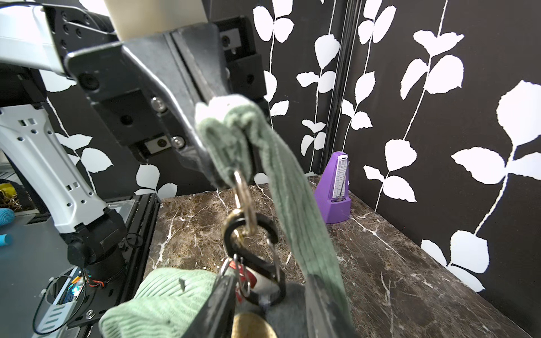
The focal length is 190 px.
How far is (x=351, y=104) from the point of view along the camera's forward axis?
71.0 centimetres

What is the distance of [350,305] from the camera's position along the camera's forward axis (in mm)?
387

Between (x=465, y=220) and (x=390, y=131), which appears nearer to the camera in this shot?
(x=465, y=220)

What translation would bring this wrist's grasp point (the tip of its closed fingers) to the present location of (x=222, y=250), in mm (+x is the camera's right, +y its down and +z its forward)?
(-119, 135, 396)

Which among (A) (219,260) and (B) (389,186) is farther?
(B) (389,186)

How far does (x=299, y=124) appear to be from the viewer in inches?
30.35

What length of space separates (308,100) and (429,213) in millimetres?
512

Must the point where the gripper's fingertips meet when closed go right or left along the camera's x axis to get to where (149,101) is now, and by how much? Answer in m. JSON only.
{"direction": "left", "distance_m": 0.058}

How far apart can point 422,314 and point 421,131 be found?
1.292 feet

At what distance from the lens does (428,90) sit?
46.8 centimetres

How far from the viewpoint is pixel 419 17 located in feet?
1.539

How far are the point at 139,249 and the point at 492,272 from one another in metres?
0.809

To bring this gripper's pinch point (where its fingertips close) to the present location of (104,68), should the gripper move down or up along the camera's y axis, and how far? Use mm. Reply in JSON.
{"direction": "up", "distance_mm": 96}

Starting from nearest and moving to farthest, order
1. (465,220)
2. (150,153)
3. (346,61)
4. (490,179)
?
1. (150,153)
2. (490,179)
3. (465,220)
4. (346,61)

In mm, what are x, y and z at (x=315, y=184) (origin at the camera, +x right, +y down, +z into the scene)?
(200, 41, 792)

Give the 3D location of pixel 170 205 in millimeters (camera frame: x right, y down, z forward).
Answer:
(-332, 99, 641)

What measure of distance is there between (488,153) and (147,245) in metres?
0.807

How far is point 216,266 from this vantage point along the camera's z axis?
0.454 m

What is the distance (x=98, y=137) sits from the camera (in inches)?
22.86

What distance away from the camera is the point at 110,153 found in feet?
1.997

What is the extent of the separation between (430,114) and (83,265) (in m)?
0.825

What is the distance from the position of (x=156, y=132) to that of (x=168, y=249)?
18.37 inches

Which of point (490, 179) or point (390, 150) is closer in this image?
point (490, 179)

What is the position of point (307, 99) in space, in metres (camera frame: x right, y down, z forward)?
(0.153, -0.268, 0.735)

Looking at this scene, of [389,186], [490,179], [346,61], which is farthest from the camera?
[346,61]

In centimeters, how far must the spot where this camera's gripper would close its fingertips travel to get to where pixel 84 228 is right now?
41.7

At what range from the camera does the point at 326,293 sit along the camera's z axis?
0.075 meters
